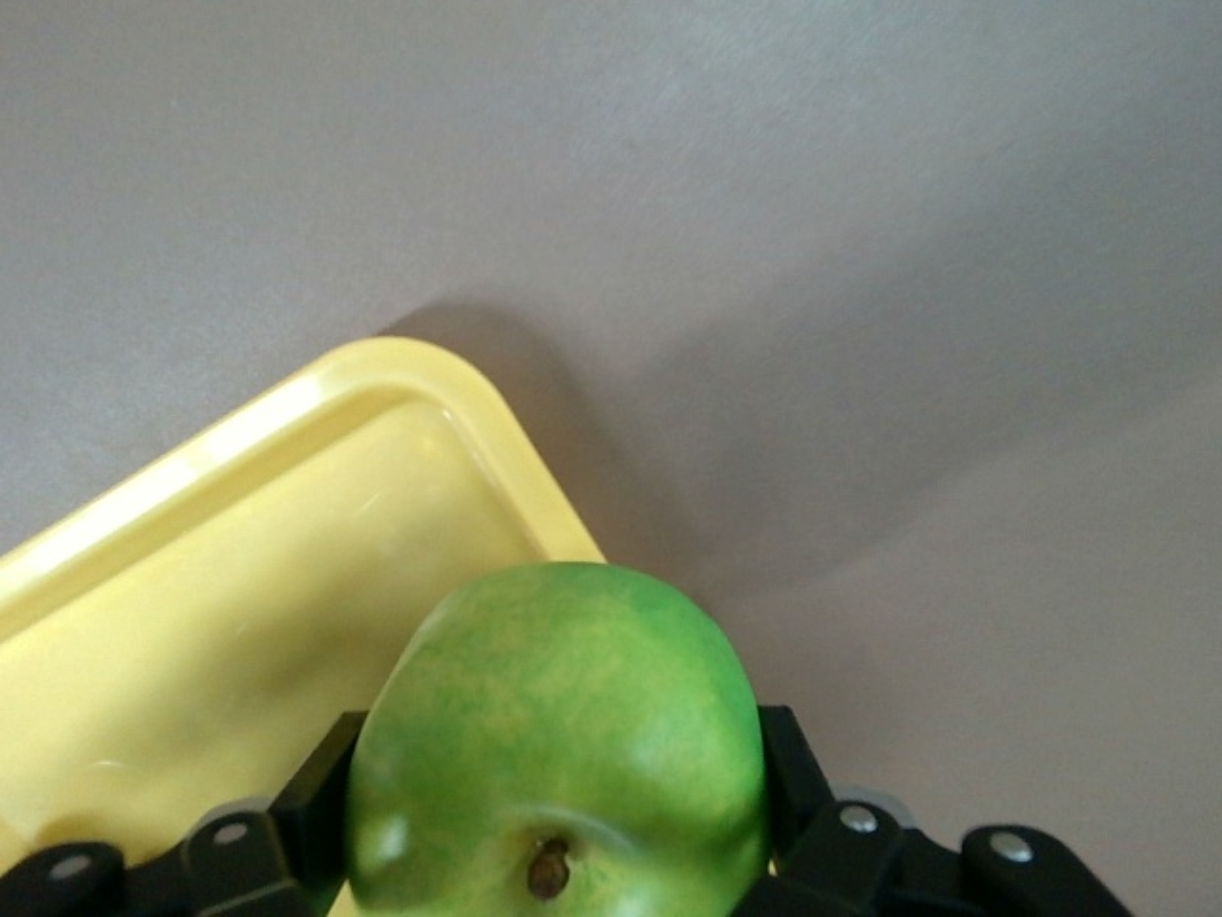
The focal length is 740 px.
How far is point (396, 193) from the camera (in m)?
0.220
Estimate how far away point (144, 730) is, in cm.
26.9
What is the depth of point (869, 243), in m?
0.224
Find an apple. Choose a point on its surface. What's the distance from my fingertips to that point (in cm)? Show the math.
Where the fingertips would meet: pixel (566, 730), depth ~ 16.4 cm
Apple: pixel (556, 747), depth ~ 11.4 cm
Forward = object depth - fingertip depth = 11.4 - 16.4 = -5.0 cm
Right of the fingertips ~ 0.2 cm
Down from the fingertips ~ -1.6 cm
Straight-line distance = sqrt(forward**2 + right**2 + down**2) = sqrt((-5.0)**2 + 0.2**2 + (-1.6)**2) = 5.3 cm
